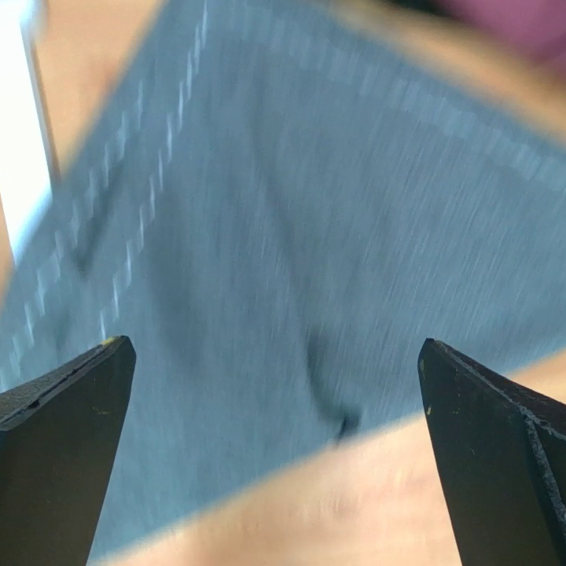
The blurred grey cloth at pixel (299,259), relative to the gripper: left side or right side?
Right
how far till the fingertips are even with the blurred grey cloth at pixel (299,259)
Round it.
15 cm
